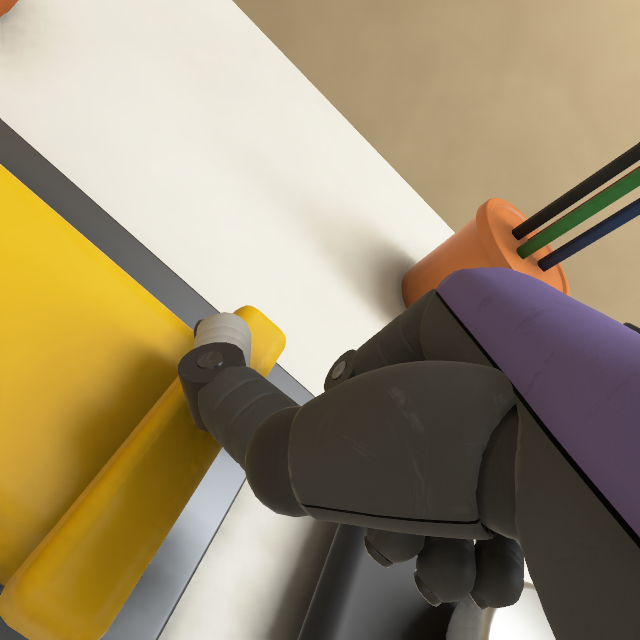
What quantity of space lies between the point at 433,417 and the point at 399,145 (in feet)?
5.69

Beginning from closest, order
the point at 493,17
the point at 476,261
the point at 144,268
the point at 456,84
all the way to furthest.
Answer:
the point at 144,268
the point at 476,261
the point at 493,17
the point at 456,84

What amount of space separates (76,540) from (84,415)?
39mm

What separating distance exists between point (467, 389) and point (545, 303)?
0.088 ft

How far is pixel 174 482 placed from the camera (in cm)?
13.0

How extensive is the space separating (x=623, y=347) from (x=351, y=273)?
12.19 inches

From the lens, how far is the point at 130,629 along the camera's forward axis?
0.565ft

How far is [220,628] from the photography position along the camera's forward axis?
8.15 inches

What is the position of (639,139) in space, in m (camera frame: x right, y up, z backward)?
(0.897, 0.507, -1.455)

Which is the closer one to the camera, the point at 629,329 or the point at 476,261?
the point at 629,329

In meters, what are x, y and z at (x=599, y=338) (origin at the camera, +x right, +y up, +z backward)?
(0.043, -0.003, -0.079)

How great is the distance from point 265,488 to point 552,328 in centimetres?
6.0

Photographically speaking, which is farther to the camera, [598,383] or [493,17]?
[493,17]

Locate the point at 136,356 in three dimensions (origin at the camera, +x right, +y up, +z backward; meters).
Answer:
(-0.056, -0.011, -0.159)

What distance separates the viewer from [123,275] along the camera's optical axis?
0.17 meters

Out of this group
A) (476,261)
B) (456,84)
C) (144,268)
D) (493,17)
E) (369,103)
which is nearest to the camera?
(144,268)

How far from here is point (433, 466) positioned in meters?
0.08

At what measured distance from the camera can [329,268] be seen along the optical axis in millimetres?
367

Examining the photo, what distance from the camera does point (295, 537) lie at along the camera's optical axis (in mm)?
248

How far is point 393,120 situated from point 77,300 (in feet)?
5.43

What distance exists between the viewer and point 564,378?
73mm

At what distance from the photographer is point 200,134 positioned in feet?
1.15

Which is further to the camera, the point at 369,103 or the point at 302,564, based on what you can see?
the point at 369,103
